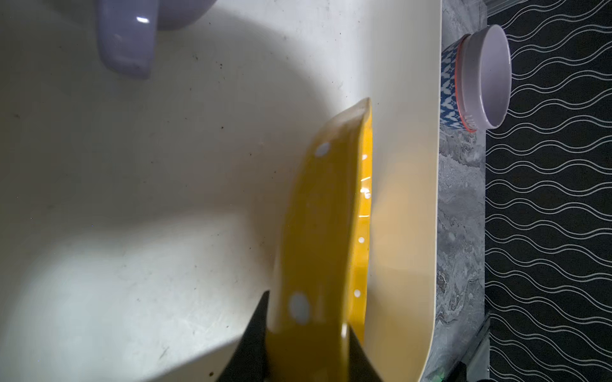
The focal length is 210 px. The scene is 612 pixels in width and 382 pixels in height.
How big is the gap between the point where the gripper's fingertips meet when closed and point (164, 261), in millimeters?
89

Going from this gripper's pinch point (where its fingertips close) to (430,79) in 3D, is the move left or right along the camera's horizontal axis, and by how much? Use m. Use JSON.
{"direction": "right", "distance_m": 0.105}

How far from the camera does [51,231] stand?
0.101 metres

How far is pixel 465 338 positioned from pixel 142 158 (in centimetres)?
64.3

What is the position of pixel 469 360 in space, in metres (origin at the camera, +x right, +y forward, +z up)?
(0.369, 0.470, -0.371)

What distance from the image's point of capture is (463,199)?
433 millimetres

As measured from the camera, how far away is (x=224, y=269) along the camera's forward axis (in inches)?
5.97

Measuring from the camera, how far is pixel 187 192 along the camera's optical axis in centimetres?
13.5

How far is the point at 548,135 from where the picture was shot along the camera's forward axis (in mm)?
460

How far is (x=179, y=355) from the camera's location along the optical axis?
0.135m

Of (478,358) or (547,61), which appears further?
(478,358)

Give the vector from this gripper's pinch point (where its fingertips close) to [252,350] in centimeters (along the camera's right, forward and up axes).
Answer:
(-1.4, -2.9, 0.2)

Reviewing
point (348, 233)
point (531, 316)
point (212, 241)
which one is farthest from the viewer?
point (531, 316)

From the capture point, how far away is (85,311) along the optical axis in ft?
0.357

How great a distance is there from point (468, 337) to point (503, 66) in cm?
50.6

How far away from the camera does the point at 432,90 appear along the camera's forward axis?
0.568 ft

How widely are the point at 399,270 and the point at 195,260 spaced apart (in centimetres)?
17.5

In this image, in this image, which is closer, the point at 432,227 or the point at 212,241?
the point at 212,241

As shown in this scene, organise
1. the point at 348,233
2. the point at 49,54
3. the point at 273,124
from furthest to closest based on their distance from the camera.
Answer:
the point at 273,124 → the point at 49,54 → the point at 348,233

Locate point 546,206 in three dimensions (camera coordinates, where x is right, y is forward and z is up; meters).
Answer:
(0.536, 0.467, -0.055)

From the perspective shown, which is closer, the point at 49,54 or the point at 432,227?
the point at 49,54

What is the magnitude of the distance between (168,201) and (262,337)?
0.096 meters

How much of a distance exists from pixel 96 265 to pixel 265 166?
0.108 m

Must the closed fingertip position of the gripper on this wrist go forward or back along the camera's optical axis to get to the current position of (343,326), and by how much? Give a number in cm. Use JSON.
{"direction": "back", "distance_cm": 3.2}

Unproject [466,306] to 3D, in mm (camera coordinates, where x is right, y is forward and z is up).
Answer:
(352, 456, -252)

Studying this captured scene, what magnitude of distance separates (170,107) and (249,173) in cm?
6.1

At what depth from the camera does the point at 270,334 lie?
68 millimetres
